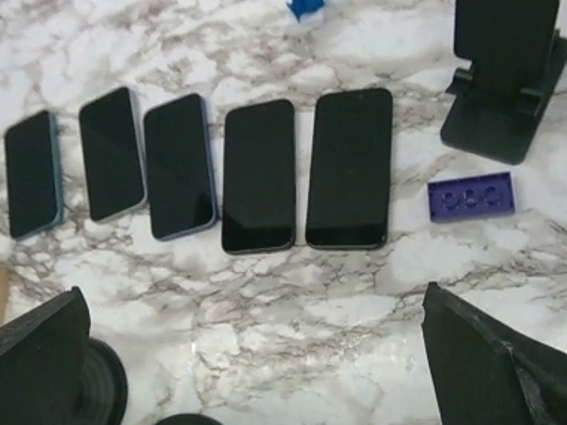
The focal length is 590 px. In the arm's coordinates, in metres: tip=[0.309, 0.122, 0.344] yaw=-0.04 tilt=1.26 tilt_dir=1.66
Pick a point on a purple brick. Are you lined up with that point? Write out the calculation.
Purple brick: pixel (487, 195)
Going straight down, the gripper lands at: (436, 397)
Offset right in the picture ≈ 0.056 m
Offset up in the picture ≈ 0.149 m
Picture right, in the arm's axes = (cos(yaw), sin(yaw)) = (cos(-0.04), sin(-0.04)) = (0.999, -0.040)
Picture up, in the arm's axes = (-sin(yaw), cos(yaw)) = (0.040, 0.999)
Move = offset right * picture right + offset up * picture up = 0.056 * (0.999, -0.040) + 0.149 * (0.040, 0.999) = (0.062, 0.147) m
New position = tip + move = (0.309, 0.122) + (0.062, 0.147) = (0.371, 0.269) m
Distance to move = sqrt(0.062^2 + 0.147^2) = 0.160 m
Lined up (within 0.02 m)? 0.160 >= 0.02, so no
